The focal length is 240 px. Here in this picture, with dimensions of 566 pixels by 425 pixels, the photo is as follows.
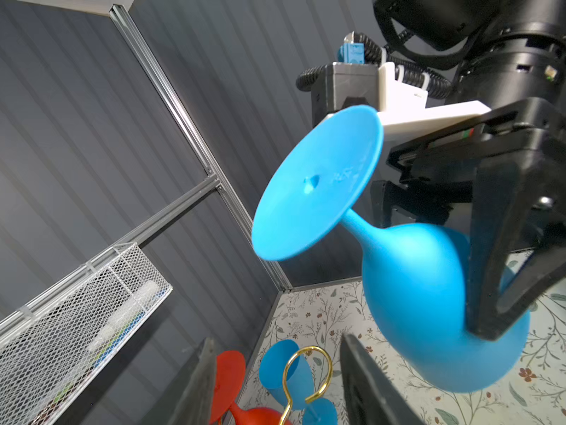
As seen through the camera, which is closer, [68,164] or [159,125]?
[68,164]

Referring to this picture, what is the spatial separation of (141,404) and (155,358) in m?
0.07

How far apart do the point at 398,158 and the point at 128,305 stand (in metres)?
0.44

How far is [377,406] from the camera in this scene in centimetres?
6.2

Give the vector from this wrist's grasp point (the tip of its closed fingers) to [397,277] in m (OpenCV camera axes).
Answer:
(0.061, -0.020, 0.028)

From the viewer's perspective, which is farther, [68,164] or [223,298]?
[223,298]

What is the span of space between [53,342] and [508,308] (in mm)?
486

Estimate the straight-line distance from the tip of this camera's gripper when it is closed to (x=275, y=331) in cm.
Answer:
69.3

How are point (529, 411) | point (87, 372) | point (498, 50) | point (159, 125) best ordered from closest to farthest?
1. point (498, 50)
2. point (87, 372)
3. point (529, 411)
4. point (159, 125)

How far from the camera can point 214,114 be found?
0.70 m

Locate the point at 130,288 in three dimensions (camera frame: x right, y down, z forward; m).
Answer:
(-0.251, 0.117, 0.385)

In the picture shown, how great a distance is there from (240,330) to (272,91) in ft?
2.10

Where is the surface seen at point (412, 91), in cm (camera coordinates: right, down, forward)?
(7.8, -6.8, 14.6)

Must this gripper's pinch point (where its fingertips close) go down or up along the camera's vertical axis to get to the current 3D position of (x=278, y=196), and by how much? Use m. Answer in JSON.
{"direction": "up", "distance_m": 0.059}

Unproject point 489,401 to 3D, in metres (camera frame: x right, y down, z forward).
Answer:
(0.317, 0.271, 0.373)

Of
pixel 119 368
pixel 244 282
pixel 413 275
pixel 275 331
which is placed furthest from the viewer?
pixel 244 282

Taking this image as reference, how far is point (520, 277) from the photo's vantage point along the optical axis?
0.12 meters

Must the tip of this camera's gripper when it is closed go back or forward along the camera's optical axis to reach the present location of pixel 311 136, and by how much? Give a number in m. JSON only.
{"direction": "forward", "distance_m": 0.034}

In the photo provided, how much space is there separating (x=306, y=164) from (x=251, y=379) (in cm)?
67.2

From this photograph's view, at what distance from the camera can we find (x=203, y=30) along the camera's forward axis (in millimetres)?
598

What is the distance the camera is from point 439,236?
12.7cm

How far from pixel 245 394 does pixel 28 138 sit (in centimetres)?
68.9

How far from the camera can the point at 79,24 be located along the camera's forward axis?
0.56m

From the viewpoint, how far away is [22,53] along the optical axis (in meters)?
0.45

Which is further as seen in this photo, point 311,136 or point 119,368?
point 119,368

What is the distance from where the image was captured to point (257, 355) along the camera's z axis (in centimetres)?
68.5

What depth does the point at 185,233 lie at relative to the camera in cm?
64.7
